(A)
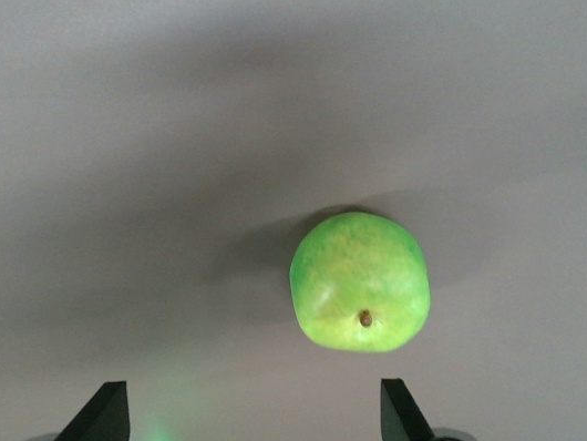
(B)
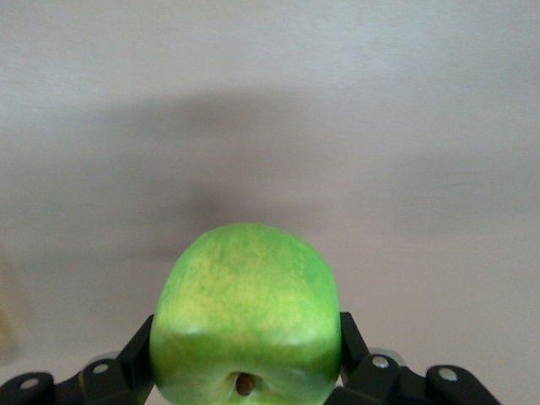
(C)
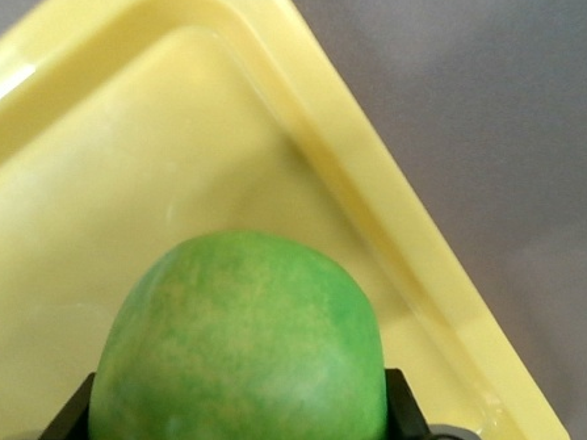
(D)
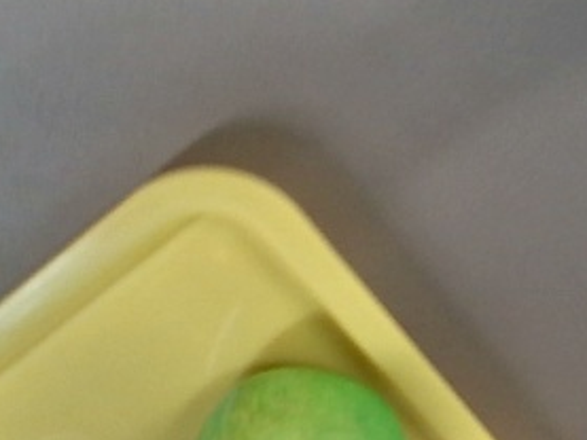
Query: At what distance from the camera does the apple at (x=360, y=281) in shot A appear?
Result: approximately 218 millimetres
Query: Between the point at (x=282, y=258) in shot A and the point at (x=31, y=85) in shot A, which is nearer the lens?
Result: the point at (x=31, y=85) in shot A
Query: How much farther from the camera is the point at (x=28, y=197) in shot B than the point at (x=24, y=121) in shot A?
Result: 88 millimetres
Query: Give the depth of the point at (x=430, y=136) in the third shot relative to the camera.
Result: approximately 180 millimetres
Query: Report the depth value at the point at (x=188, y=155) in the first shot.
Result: approximately 248 millimetres
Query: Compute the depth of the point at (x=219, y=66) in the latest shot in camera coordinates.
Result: approximately 274 millimetres
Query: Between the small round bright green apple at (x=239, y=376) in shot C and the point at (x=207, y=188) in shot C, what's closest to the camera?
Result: the small round bright green apple at (x=239, y=376) in shot C
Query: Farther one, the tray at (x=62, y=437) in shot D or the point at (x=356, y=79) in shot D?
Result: the tray at (x=62, y=437) in shot D
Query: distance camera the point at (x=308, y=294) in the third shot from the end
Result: approximately 116 millimetres
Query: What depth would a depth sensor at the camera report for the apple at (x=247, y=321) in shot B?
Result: approximately 105 millimetres
